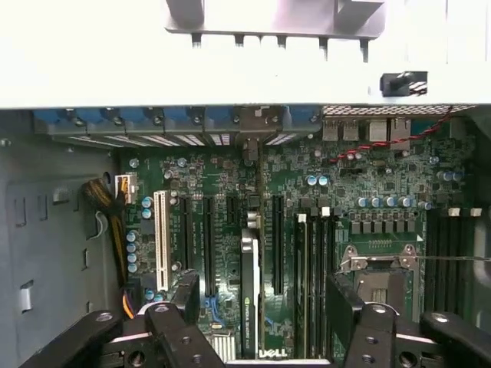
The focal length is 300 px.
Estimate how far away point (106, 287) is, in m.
0.243
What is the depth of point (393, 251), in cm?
27.8
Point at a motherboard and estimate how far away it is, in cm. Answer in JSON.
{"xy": [273, 222], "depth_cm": 26.9}
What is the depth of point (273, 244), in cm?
27.1
